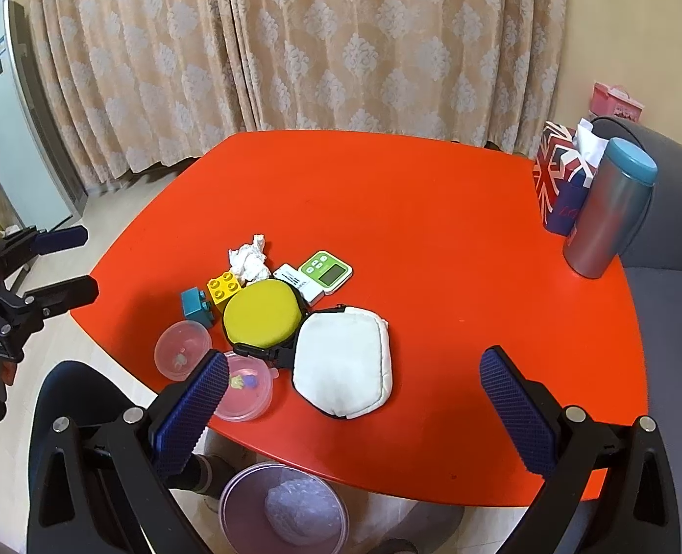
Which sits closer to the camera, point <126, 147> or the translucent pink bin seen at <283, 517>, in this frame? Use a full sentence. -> Of point <126, 147> and the translucent pink bin seen at <283, 517>, the lower depth value goes to the translucent pink bin seen at <283, 517>.
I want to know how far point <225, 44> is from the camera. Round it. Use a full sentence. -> Point <225, 44> has a depth from the camera of 0.86 m.
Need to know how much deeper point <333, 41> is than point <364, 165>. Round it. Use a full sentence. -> Relative to the camera, point <333, 41> is deeper than point <364, 165> by 0.45 m.
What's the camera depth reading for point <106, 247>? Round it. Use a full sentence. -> The depth of point <106, 247> is 1.23 m.
